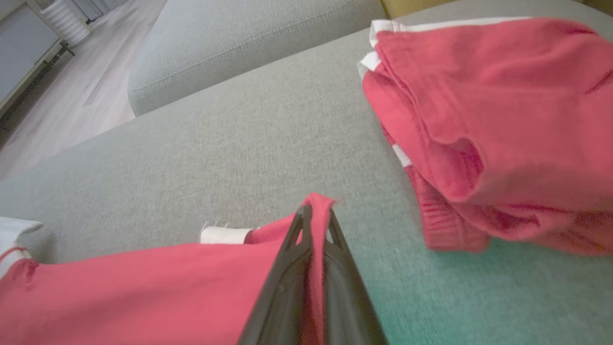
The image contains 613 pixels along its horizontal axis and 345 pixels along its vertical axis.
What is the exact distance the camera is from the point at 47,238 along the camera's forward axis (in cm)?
23.6

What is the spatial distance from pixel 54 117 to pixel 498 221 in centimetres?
230.5

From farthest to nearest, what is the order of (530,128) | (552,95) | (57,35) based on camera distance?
(57,35) → (552,95) → (530,128)

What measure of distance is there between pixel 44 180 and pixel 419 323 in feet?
1.514

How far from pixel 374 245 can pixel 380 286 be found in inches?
0.89

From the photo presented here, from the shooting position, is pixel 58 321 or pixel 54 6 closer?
pixel 58 321

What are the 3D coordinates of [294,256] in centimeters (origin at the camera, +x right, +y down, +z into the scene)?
(-0.4, 2.6, 7.6)

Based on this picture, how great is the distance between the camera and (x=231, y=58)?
1.569ft

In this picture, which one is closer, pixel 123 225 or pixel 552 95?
pixel 552 95

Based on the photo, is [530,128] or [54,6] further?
[54,6]

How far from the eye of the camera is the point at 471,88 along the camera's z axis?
0.135 m

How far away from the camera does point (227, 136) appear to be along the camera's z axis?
0.239 metres

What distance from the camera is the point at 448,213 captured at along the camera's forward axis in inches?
4.46

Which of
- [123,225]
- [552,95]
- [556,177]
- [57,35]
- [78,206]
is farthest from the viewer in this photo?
[57,35]

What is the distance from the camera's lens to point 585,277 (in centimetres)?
10.6

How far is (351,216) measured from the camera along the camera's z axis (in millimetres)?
155

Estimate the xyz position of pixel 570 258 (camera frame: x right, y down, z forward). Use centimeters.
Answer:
(13.1, 4.2, 11.1)

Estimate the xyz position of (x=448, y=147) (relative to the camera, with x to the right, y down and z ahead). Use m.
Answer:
(0.059, -0.011, 0.103)

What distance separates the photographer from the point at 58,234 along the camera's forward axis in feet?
0.763

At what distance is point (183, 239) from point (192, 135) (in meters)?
0.120

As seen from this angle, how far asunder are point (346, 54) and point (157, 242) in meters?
0.255

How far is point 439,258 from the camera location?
12.8 centimetres

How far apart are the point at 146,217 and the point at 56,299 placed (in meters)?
0.077
